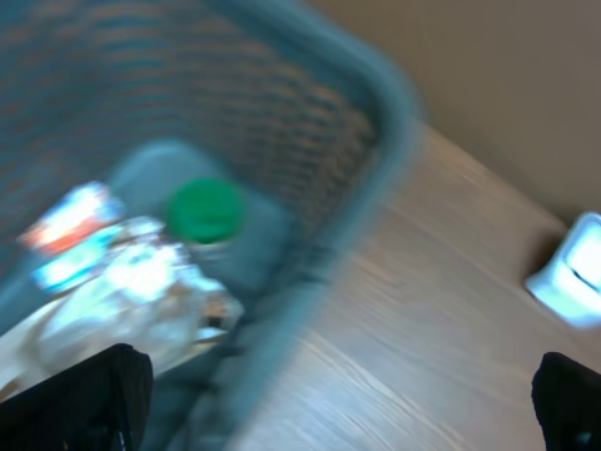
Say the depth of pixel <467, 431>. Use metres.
About 0.482 metres.
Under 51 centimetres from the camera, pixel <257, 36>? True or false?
True.
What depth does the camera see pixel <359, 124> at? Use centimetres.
About 32.8 centimetres.
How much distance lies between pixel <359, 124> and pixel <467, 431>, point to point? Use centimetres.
About 40.3 centimetres.
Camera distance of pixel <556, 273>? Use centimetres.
About 51.5 centimetres.
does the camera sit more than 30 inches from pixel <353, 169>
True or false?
False.
